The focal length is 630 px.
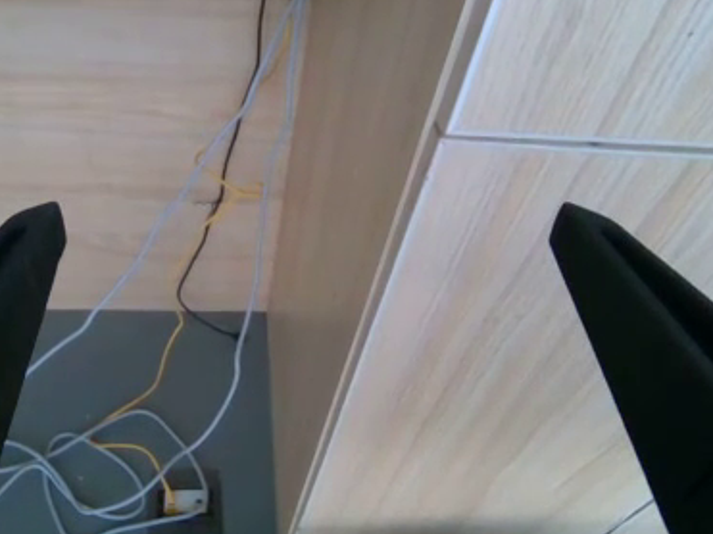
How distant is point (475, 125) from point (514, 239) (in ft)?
0.329

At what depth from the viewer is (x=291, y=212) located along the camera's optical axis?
905mm

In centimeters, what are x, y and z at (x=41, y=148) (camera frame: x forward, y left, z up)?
(87.8, 44.5, 16.5)

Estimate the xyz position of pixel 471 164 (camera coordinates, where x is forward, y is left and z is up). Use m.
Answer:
(0.379, -0.063, 0.056)

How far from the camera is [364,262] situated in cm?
49.7

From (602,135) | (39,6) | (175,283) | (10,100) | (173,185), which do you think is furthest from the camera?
(175,283)

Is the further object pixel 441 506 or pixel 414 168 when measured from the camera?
pixel 441 506

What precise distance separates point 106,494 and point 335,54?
722 millimetres

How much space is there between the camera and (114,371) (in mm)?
1062

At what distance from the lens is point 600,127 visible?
1.221 feet

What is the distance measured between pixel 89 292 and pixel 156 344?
0.491 feet

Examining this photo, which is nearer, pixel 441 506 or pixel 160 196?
pixel 441 506

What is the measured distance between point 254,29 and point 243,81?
2.91 inches

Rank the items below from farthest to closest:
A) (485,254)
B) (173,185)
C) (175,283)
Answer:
(175,283) > (173,185) > (485,254)

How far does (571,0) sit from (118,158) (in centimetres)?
73.8

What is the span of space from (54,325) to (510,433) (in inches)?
32.33

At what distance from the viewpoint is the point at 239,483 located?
100.1 centimetres

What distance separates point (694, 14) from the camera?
1.077 feet

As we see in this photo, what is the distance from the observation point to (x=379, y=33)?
18.80 inches

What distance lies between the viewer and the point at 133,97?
840mm

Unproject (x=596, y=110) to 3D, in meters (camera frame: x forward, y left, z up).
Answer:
(0.362, -0.123, 0.081)

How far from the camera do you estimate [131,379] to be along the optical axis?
3.479 feet

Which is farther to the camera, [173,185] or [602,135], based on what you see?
[173,185]
